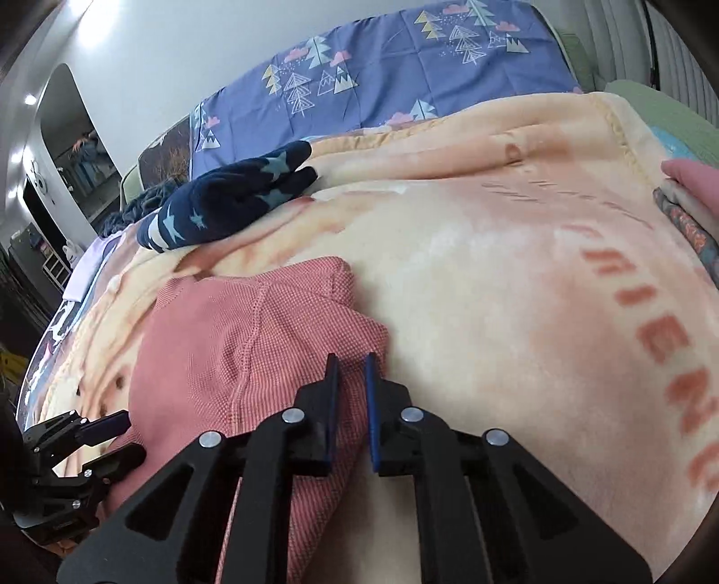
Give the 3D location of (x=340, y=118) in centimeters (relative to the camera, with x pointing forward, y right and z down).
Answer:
(77.9, -5.2, -57.2)

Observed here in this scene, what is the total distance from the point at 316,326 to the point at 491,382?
8.0 cm

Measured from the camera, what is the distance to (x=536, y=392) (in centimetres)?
8.2

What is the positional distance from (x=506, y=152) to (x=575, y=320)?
1.053ft

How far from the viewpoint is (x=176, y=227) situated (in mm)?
314

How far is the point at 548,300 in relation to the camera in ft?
0.341

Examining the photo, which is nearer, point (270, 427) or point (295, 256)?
point (270, 427)

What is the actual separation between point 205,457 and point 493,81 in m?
0.980

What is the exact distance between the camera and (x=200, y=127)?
90.6cm

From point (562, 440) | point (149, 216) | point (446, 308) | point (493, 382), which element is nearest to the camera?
point (562, 440)

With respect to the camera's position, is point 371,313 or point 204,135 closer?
point 371,313

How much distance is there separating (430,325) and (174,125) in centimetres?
147.9

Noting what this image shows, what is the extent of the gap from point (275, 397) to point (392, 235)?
0.130 metres

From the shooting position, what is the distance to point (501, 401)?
87mm

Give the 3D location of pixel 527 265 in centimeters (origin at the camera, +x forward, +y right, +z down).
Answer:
(12.2, 8.9, -1.3)

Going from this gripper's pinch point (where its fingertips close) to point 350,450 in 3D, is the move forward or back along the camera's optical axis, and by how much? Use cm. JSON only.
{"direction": "back", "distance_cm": 4.1}

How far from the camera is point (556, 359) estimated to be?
0.086 m

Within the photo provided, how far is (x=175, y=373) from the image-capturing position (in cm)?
13.3

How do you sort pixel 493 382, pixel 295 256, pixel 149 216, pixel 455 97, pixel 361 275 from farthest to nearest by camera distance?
pixel 455 97
pixel 149 216
pixel 295 256
pixel 361 275
pixel 493 382

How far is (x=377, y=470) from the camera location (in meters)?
0.065

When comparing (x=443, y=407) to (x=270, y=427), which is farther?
(x=443, y=407)

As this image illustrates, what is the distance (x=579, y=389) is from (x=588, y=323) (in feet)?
0.102

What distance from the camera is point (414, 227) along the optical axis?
18.4cm

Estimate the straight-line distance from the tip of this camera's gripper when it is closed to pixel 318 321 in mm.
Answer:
29

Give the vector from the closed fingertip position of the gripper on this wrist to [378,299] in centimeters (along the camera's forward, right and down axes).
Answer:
(1.8, 1.0, -3.2)

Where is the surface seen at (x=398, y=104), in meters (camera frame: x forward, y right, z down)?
(0.716, 0.132, -0.591)

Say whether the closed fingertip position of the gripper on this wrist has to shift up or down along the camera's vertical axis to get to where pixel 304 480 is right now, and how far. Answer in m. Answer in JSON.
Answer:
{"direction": "down", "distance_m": 0.028}
